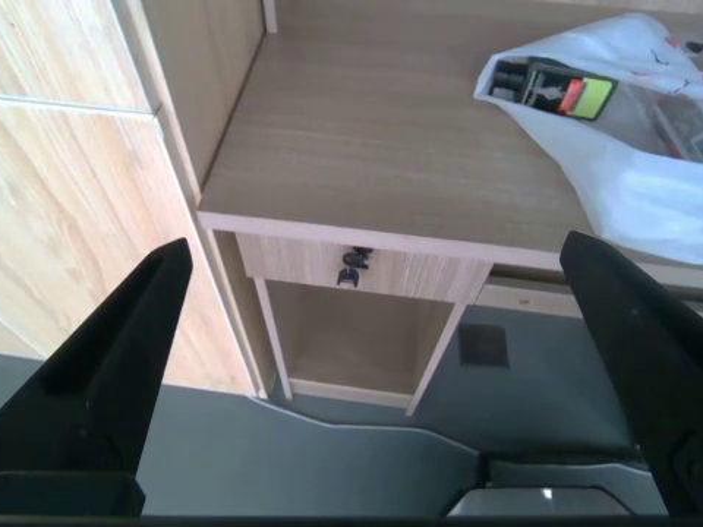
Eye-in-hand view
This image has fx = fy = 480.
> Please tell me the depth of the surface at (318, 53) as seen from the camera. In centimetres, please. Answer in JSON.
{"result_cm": 61.6}
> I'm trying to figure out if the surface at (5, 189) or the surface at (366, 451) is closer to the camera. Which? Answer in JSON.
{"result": "surface at (5, 189)"}
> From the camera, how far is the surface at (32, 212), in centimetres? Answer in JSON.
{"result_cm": 51.6}
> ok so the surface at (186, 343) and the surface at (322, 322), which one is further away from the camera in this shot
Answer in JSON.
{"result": "surface at (322, 322)"}
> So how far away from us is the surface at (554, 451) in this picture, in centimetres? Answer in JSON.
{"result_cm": 102.7}
